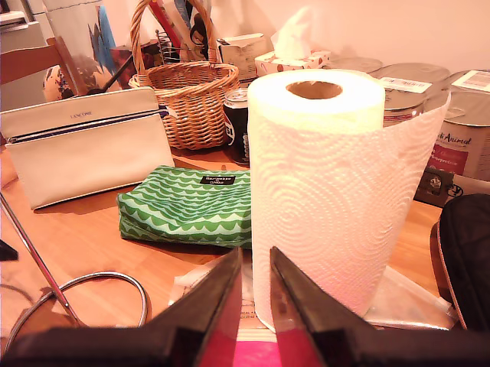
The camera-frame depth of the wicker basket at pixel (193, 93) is 56.3 centimetres.
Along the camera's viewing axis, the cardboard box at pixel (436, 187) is 43.6 centimetres out.
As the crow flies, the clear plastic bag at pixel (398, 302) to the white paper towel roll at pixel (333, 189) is 19.1 centimetres.
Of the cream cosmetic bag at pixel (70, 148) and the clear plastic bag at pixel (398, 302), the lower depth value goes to the clear plastic bag.
